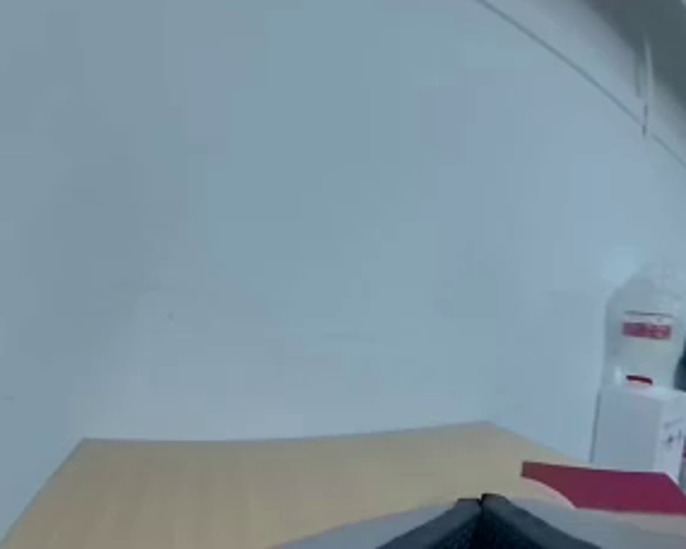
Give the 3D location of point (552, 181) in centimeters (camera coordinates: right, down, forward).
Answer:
(71.4, -35.2, 112.9)

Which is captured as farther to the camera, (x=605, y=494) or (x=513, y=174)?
(x=513, y=174)

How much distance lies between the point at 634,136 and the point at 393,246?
144.3cm

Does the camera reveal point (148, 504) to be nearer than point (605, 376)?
Yes

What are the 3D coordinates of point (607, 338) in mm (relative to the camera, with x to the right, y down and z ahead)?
(1060, 247, 1191)

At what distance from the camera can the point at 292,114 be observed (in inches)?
34.02

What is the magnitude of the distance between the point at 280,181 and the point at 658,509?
0.945 metres

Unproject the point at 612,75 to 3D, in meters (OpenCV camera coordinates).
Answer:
(1.185, -1.011, 1.318)

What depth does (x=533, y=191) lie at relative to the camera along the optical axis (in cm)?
109.2

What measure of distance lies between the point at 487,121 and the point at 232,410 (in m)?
1.063

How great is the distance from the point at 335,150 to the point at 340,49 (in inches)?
11.10

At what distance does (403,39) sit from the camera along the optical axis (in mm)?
967

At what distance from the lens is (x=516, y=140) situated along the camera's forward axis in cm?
107.9

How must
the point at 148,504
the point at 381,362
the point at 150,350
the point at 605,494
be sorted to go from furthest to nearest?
the point at 381,362, the point at 150,350, the point at 148,504, the point at 605,494

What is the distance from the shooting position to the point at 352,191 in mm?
900

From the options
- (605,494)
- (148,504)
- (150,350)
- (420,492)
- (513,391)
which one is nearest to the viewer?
(605,494)

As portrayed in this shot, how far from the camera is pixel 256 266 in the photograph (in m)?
0.823

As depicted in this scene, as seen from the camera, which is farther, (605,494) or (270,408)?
(270,408)

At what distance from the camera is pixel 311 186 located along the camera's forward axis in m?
0.872

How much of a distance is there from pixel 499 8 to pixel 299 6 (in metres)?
0.735

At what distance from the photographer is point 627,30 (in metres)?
1.411

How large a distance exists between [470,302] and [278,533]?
77.3 cm

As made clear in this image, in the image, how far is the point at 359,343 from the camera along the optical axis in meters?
0.882
